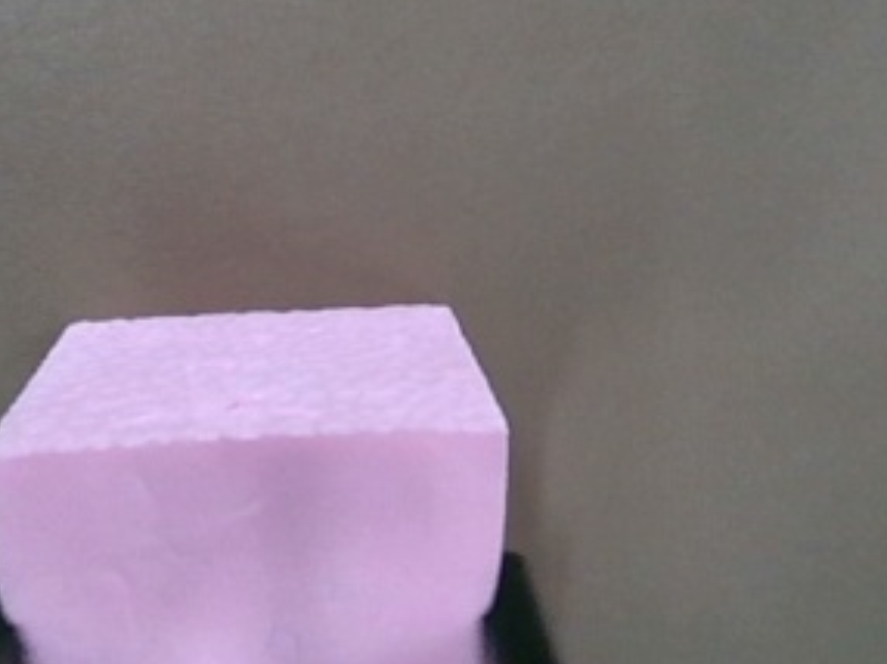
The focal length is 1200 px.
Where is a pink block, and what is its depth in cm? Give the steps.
Location: (243, 510)
Opposite edges: (4, 609), (482, 609)
Span in pixels = 482 - 4 = 478 px
True span: about 5.2 cm
Depth = focal length * true span / span in pixels = 1200 * 5.2 / 478 = 13.1 cm
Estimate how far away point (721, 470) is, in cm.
19.7
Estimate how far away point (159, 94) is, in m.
0.18
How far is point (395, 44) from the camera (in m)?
0.18
